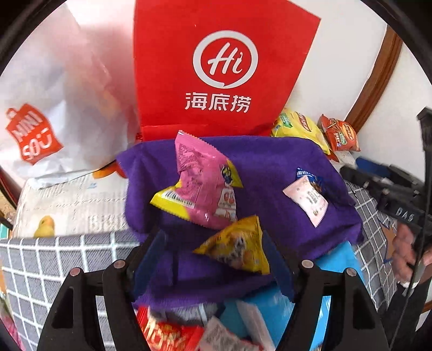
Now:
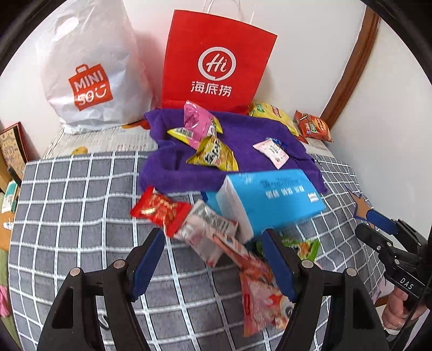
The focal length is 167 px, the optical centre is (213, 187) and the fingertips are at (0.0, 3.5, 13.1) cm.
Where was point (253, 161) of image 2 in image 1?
[286, 222]
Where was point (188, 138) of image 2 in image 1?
[186, 207]
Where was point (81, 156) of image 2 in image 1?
[46, 244]
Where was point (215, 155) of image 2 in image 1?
[236, 259]
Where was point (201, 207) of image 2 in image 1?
[217, 333]
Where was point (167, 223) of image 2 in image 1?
out of view
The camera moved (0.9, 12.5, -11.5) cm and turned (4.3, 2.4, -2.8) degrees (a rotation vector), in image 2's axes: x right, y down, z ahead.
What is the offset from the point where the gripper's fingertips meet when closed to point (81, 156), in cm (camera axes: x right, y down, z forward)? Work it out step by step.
Match in image 1: (46, 244)
Lens distortion: too large to triangulate
Depth by eye ≈ 21.9 cm
Right of the camera ≈ -23.1 cm
Down from the camera ≈ -5.5 cm
Offset = (right, down, depth) - fingertips = (-23.1, -5.5, 21.9) - (0.0, 3.5, 13.1) = (-23.1, -9.0, 8.8) cm
Between the fingers? no
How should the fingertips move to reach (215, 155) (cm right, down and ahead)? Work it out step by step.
Match in image 1: (236, 259)
Lens distortion: small
Without the rotation = (236, 259) rotated by (-4.3, -2.4, 2.8) degrees = (226, 275)
Shift in y = 275 - 155 = 120 px
Pixels from centre = 275 - 187 = 88 px
Depth = (focal length · move down - pixels from centre · move ahead) / shift = (167 · 12.5 - 88 · (-11.5)) / 120 = (2087.5 - (-1012)) / 120 = 3099.5 / 120 = 25.8 cm
Right of the camera ≈ 0.3 cm
Down from the camera ≈ -5.1 cm
Offset = (right, down, depth) - fingertips = (0.3, -5.1, 25.8) - (0.0, 3.5, 13.1) = (0.3, -8.6, 12.7) cm
Between the fingers? no
